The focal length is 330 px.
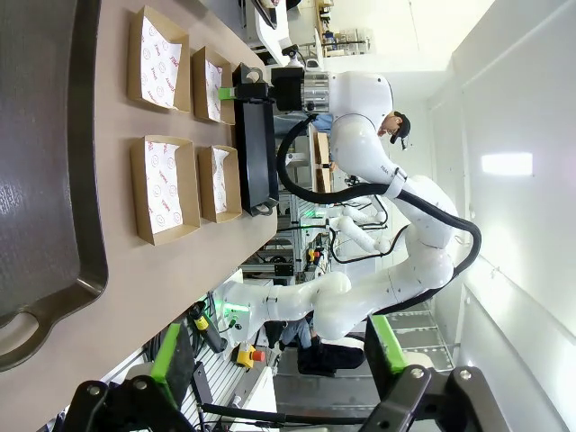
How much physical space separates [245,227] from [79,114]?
56.0 centimetres

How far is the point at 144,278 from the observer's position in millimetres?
412

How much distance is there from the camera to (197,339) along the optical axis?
803 mm

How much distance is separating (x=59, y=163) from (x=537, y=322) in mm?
3105

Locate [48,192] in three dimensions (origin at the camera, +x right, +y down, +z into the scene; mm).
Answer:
(-232, -27, 255)

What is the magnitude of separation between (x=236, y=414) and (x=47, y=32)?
2.452ft

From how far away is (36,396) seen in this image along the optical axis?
8.20 inches

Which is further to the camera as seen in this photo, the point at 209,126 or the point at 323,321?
the point at 323,321

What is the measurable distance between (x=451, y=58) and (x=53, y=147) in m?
4.622

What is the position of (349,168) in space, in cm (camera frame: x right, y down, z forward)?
(11.8, -9.8, 60.3)

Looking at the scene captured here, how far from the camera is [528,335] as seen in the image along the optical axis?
2.203m

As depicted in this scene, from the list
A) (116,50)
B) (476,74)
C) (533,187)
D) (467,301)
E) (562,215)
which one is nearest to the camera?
(116,50)

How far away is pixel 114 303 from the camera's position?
349 mm

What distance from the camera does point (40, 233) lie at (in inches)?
9.65

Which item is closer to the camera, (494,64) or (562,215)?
(562,215)

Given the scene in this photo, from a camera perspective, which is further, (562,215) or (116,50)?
(562,215)

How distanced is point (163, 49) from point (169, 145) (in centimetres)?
15.7

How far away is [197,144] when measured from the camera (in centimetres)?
57.8

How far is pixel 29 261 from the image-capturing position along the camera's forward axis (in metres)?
0.230

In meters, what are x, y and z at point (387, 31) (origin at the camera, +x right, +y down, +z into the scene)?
(1.393, -2.635, 3.860)

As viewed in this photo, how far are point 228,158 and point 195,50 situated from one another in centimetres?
24.6

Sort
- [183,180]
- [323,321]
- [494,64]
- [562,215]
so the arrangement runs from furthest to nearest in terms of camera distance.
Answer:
[494,64]
[562,215]
[323,321]
[183,180]

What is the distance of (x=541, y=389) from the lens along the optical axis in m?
1.842
